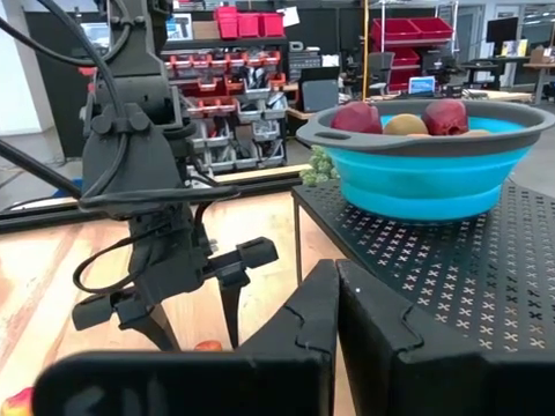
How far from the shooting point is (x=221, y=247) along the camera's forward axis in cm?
58.9

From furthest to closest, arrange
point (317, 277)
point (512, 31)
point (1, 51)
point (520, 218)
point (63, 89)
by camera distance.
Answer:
point (512, 31) > point (1, 51) > point (63, 89) > point (520, 218) > point (317, 277)

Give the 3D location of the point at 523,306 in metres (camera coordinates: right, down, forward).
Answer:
(0.139, 0.056, 0.203)

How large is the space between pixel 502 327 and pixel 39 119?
203.82 inches

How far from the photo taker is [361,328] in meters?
0.074

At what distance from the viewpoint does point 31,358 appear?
392 mm

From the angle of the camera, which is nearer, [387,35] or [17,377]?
[17,377]

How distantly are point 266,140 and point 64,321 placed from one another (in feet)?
6.678

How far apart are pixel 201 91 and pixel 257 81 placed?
0.346 metres

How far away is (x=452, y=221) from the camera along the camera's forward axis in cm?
31.0

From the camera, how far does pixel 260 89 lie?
2.305m

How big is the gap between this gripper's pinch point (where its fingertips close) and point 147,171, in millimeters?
195

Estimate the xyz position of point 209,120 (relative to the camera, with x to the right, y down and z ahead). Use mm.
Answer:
(-419, -544, 2358)

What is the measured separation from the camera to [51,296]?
498mm

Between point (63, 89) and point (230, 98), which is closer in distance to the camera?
point (230, 98)

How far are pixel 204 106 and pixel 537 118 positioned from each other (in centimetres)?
217.7

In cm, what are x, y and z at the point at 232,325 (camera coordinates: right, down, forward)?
(-4.2, 11.2, 36.0)

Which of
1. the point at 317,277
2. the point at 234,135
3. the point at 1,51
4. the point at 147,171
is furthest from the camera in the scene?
the point at 1,51

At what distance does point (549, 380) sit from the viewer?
0.033 meters

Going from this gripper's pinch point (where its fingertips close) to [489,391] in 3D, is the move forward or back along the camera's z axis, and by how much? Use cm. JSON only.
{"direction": "back", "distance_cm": 7.5}

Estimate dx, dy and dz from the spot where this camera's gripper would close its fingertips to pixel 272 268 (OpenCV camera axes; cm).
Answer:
(-2.3, 6.5, 41.1)

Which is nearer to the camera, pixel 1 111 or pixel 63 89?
pixel 63 89

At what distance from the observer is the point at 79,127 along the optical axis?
3691mm

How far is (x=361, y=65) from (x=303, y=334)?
3.830m

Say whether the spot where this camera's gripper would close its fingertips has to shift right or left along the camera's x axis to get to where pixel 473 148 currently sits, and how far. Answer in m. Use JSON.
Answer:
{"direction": "right", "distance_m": 0.114}

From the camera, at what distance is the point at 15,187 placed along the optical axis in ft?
11.170

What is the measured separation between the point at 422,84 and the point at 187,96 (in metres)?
1.630
